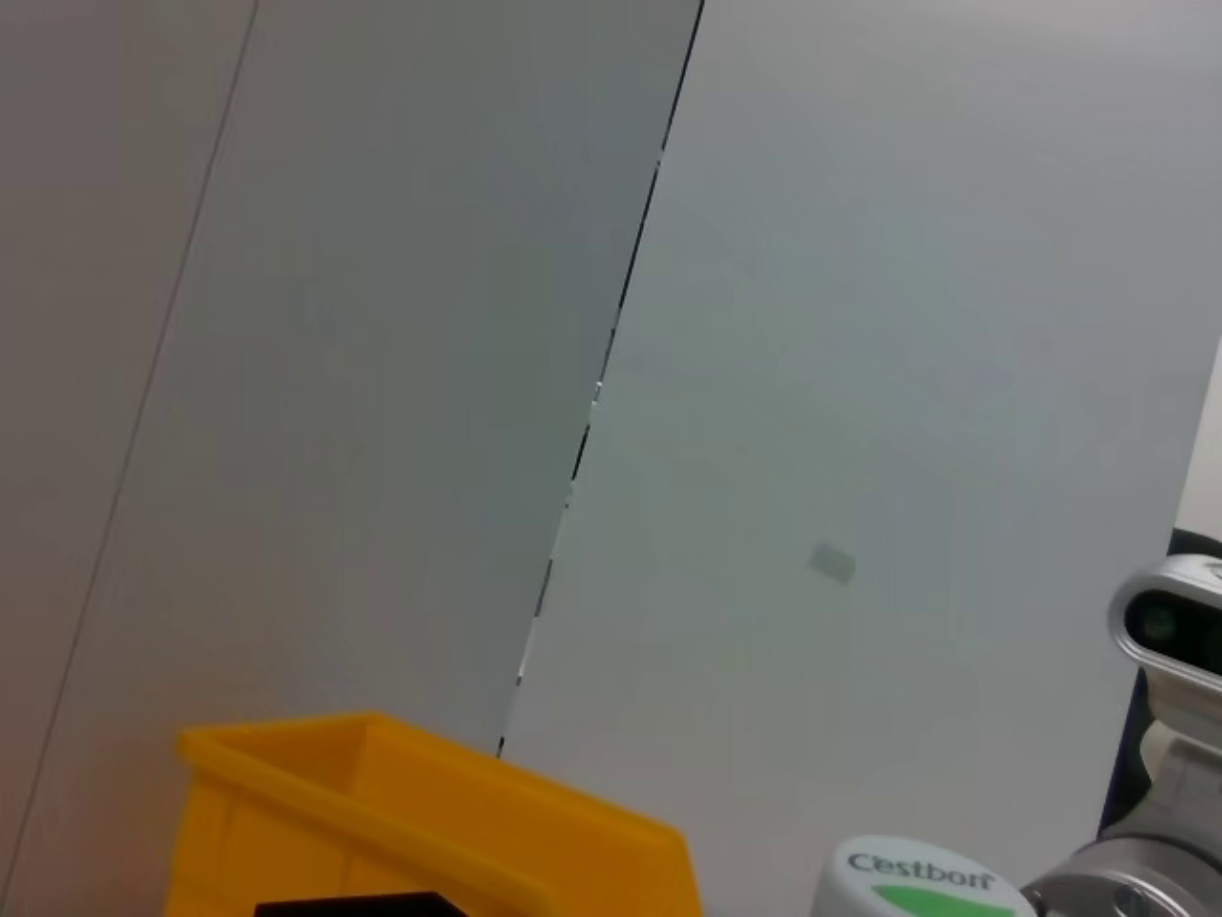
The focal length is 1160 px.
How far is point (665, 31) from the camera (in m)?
0.81
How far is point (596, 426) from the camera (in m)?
0.84
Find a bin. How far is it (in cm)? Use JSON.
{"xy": [329, 807], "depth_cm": 45.6}
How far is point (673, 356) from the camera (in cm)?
83.5
